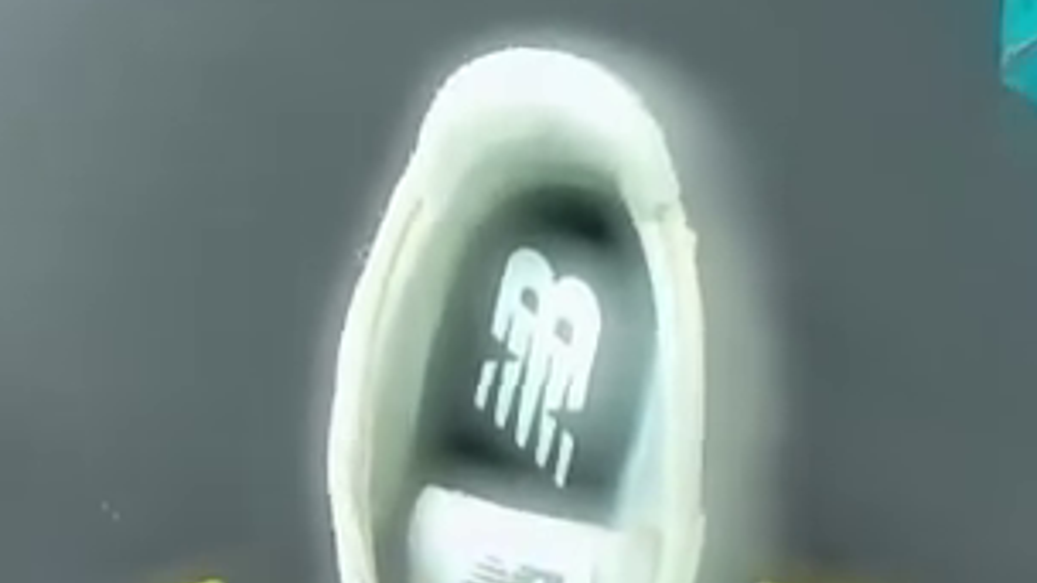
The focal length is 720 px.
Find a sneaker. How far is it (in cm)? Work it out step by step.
Location: (509, 526)
Edges: (328, 488), (696, 561)
Apparent size = sqrt((696 - 328)^2 + (561 - 488)^2) = 375 px
Real size ≈ 7.6 cm
Distance from the camera = focal length * real size / apparent size = 720 * 7.6 / 375 = 14.6 cm
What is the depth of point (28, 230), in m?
0.253
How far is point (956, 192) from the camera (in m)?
0.225
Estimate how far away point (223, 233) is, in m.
0.245
